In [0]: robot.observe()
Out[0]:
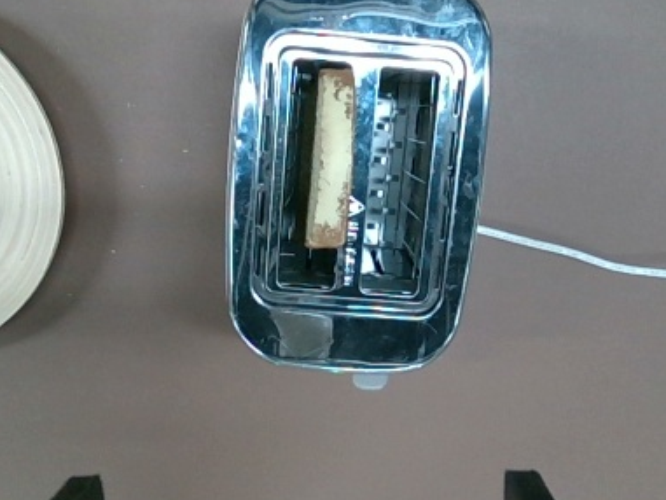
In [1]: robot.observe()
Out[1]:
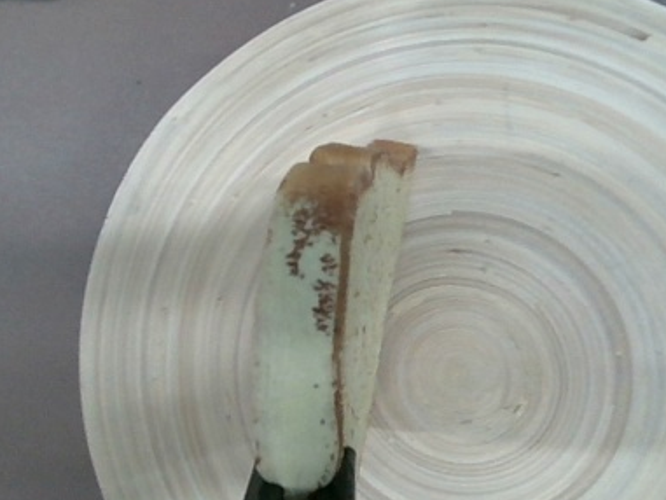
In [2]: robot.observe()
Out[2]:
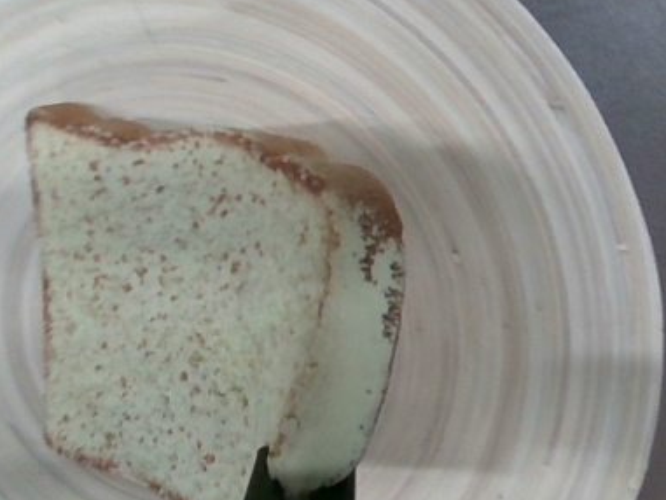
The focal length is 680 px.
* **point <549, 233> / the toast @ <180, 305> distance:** 10.6 centimetres
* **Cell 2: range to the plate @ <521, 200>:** 19.6 centimetres
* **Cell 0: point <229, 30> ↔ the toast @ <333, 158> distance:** 25.1 centimetres
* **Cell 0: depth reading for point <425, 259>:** 42.7 centimetres
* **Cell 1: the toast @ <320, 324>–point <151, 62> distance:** 20.7 centimetres
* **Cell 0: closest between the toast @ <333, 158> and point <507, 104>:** The toast @ <333, 158>
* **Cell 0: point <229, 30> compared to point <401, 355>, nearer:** Point <401, 355>
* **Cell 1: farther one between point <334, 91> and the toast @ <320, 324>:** Point <334, 91>
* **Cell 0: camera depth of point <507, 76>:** 57.3 centimetres
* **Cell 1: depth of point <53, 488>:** 33.0 centimetres
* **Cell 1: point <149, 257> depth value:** 27.7 centimetres
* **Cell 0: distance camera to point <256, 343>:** 43.2 centimetres
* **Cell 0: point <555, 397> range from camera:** 63.0 centimetres
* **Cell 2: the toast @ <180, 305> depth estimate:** 16.7 centimetres
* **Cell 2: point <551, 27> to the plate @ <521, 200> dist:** 6.1 centimetres
